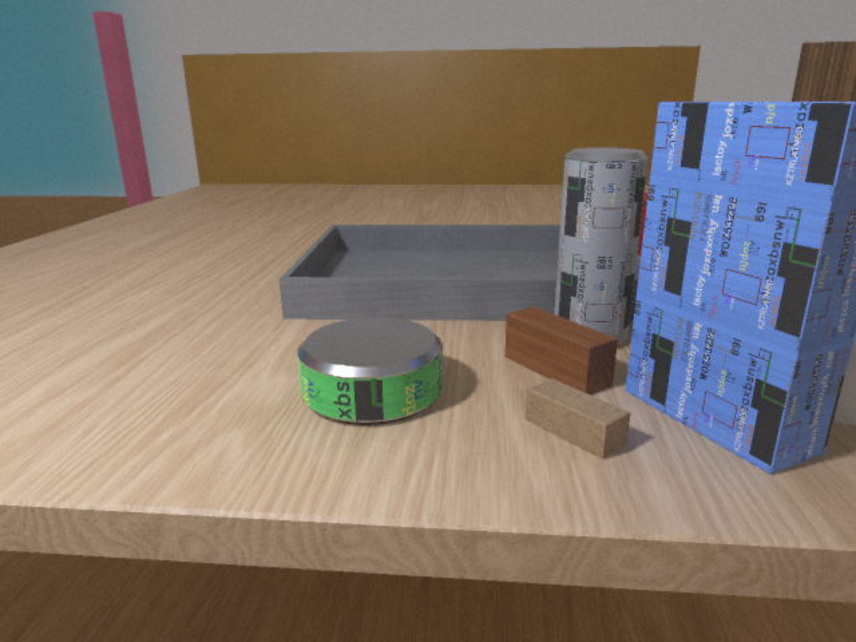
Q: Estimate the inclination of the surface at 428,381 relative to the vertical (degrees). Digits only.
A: 0
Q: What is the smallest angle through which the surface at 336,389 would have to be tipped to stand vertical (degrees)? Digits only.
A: 0
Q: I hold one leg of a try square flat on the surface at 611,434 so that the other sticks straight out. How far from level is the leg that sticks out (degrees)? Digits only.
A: 0
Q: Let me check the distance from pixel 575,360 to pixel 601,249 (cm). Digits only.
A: 8
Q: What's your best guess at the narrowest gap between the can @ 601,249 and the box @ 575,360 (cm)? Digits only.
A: 2
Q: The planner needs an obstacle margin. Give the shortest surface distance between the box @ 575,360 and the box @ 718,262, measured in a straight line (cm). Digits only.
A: 1
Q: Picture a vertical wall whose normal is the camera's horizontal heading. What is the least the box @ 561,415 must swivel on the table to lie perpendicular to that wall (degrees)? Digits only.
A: 39
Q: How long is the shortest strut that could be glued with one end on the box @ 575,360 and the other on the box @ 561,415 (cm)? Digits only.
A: 3
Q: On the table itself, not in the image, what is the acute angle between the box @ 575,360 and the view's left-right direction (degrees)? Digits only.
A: 56
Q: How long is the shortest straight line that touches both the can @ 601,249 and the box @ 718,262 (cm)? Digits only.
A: 5
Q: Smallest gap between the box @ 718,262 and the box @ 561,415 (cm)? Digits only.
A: 4
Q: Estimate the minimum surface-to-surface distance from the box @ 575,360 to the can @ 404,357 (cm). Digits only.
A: 6
